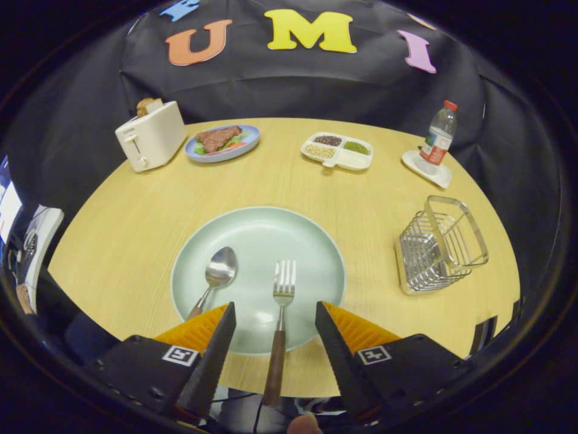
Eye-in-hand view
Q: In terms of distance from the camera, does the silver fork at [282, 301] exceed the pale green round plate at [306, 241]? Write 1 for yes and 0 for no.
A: 0
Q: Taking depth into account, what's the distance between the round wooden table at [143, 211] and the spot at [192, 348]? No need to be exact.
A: 14 inches
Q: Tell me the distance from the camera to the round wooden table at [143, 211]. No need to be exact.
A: 12 inches
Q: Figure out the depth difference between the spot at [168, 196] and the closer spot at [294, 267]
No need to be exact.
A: 4 inches
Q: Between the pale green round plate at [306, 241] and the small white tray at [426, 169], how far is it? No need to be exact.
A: 15 inches
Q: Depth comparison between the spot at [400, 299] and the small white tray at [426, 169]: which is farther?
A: The small white tray at [426, 169]
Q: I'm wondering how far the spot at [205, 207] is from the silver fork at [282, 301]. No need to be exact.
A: 9 inches
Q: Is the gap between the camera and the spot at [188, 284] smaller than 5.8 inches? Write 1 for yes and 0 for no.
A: 0
